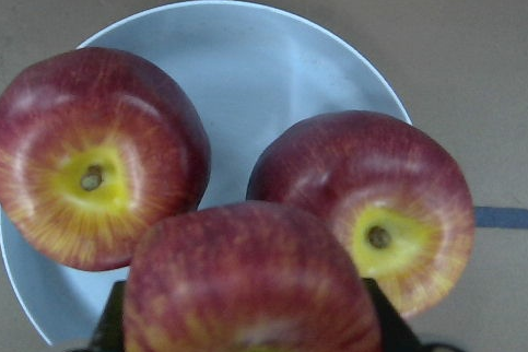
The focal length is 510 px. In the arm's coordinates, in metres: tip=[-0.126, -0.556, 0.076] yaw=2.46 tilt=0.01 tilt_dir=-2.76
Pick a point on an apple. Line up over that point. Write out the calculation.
Apple: at (97, 147)
Going straight down, the gripper lands at: (231, 232)
Error right in the image ≈ -0.044 m
Error up in the image ≈ 0.052 m
Image right, in the arm's axes = (cos(yaw), sin(yaw)) = (cos(2.46), sin(2.46)) = (-0.777, 0.630)
Image up, in the arm's axes = (-sin(yaw), cos(yaw)) = (-0.630, -0.777)
Move = error right × image right + error up × image up = -0.044 × (-0.777, 0.630) + 0.052 × (-0.630, -0.777) = (0.001, -0.068) m
New position = tip + move = (-0.126, -0.556) + (0.001, -0.068) = (-0.125, -0.624) m
Distance to move = √(0.001² + (-0.068)²) = 0.068 m
Lined up already (within 0.02 m)? 0.068 ≥ 0.02, so no
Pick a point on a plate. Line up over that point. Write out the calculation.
Plate: at (258, 68)
Going straight down, the gripper lands at: (231, 232)
Error right in the image ≈ 0.013 m
Error up in the image ≈ 0.076 m
Image right, in the arm's axes = (cos(yaw), sin(yaw)) = (cos(2.46), sin(2.46)) = (-0.777, 0.630)
Image up, in the arm's axes = (-sin(yaw), cos(yaw)) = (-0.630, -0.777)
Move = error right × image right + error up × image up = 0.013 × (-0.777, 0.630) + 0.076 × (-0.630, -0.777) = (-0.058, -0.051) m
New position = tip + move = (-0.126, -0.556) + (-0.058, -0.051) = (-0.184, -0.607) m
Distance to move = √((-0.058)² + (-0.051)²) = 0.077 m
Lined up already (within 0.02 m)? 0.077 ≥ 0.02, so no
